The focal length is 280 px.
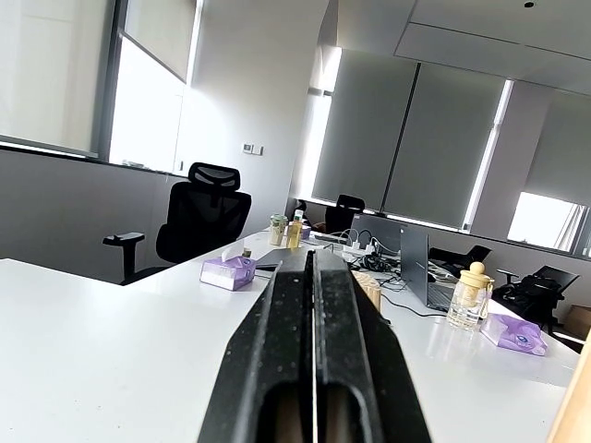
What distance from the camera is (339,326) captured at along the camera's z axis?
6.1 cm

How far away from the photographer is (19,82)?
1.163 m

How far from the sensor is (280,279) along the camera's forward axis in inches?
2.90

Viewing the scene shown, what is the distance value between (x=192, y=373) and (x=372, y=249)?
1248 millimetres

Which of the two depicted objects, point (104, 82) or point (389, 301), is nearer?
point (389, 301)

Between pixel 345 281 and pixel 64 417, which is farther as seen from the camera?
pixel 64 417

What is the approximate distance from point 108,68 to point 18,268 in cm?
152.2

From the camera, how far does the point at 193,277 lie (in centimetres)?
73.6

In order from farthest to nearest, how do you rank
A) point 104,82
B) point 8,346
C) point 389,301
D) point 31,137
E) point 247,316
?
1. point 104,82
2. point 31,137
3. point 389,301
4. point 8,346
5. point 247,316

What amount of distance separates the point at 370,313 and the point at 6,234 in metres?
1.621

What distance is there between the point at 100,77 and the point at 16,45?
17.95 inches

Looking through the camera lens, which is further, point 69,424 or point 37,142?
point 37,142

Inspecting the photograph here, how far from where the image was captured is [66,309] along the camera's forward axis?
0.466 meters

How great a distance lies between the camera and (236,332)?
65 millimetres

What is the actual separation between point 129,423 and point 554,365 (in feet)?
2.834

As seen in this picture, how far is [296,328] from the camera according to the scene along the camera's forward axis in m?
0.061

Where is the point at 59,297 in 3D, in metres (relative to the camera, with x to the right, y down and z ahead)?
(-0.436, 0.102, 0.496)

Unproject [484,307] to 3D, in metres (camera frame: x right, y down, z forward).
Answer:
(0.485, 0.185, 0.766)

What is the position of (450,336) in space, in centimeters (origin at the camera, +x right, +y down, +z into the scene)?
(36.3, 24.3, 70.9)

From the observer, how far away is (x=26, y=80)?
1.188 meters

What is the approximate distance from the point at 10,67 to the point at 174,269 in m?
1.203

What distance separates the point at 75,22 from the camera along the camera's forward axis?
132.4cm

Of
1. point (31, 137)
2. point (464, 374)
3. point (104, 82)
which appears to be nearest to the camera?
point (464, 374)
